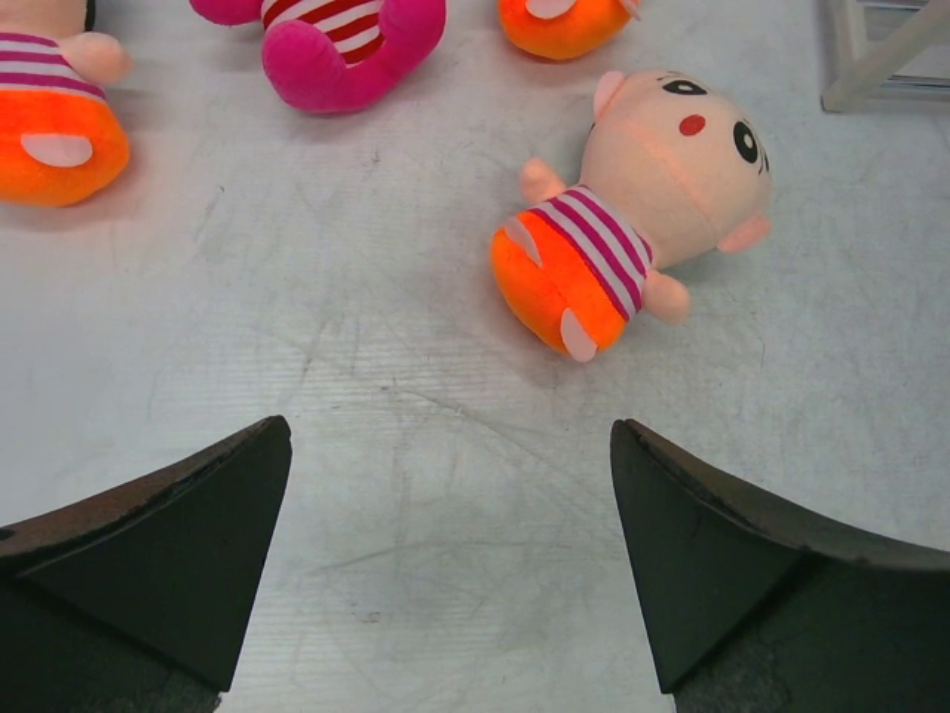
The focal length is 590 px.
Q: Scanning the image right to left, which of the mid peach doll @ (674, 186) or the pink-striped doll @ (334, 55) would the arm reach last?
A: the pink-striped doll
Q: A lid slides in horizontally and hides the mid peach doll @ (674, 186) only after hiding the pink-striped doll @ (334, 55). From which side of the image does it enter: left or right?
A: left
